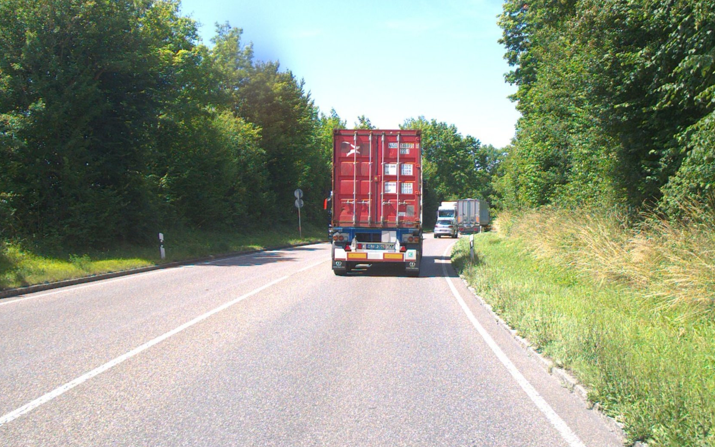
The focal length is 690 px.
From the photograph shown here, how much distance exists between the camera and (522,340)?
27.5 feet

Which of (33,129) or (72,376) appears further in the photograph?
(33,129)

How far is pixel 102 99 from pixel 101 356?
63.6 ft

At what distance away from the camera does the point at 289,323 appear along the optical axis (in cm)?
966

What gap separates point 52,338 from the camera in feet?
27.5

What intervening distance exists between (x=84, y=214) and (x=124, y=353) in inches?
710

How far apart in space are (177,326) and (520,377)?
4.81m

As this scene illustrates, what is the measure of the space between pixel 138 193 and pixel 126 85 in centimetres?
413

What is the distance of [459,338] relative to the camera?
27.5 ft

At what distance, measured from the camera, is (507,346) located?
26.1 feet

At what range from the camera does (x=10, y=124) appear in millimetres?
21704

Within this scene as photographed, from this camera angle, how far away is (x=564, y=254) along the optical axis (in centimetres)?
1815

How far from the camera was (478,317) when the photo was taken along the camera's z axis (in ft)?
33.4

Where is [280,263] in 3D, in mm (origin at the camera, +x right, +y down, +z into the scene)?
(-2322, 1153, 21153)

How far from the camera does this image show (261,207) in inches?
1851

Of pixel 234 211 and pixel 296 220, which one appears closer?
pixel 234 211

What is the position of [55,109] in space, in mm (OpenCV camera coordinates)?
(-9494, -3418, 22141)

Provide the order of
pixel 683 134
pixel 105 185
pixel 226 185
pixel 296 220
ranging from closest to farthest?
pixel 683 134
pixel 105 185
pixel 226 185
pixel 296 220

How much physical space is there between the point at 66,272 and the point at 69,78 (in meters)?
9.65

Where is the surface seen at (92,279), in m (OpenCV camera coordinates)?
(-6.09, 1.23, 16.11)

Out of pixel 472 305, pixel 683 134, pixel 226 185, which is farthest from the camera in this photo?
pixel 226 185

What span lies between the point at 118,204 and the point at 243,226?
1726cm

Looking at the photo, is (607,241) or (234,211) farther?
(234,211)
